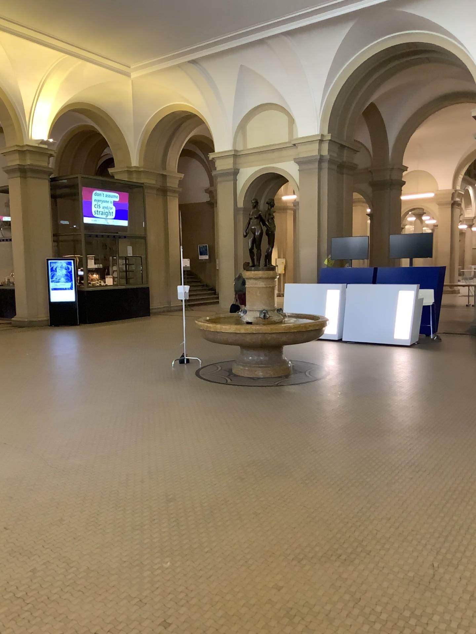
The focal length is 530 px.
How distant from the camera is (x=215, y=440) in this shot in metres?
4.70

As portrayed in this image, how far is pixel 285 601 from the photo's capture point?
2.48 meters

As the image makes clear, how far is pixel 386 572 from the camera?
2.69 meters

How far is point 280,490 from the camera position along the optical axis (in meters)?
3.68

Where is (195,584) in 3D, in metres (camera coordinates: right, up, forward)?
(-0.20, -1.37, 2.62)

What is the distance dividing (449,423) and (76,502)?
3.39 m

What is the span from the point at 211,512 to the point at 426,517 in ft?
4.40

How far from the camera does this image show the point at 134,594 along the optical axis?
2551 mm

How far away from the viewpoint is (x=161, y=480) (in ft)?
12.7

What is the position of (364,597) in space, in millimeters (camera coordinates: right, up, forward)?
(606, -1366, 2506)

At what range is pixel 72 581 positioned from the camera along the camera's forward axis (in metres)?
2.66

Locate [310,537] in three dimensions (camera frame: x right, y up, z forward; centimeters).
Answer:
(42, -131, 304)

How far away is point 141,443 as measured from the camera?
4.65m

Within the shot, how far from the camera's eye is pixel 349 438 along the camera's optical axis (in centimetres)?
468
